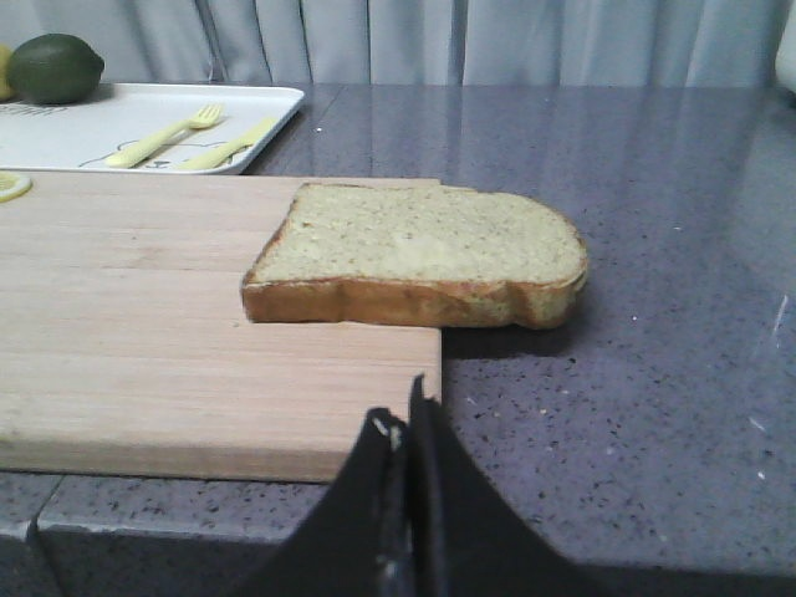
Tell me the sideways offset of the bread at (416, 255) relative to the end effector. No need to be exact. Reply in plain English.
Maybe 5 mm to the right.

If we only count the gripper's forward direction, how far is the bread at (416, 255) from the fingertips? No need to be exact. Reply in plain English.
That'd be 154 mm.

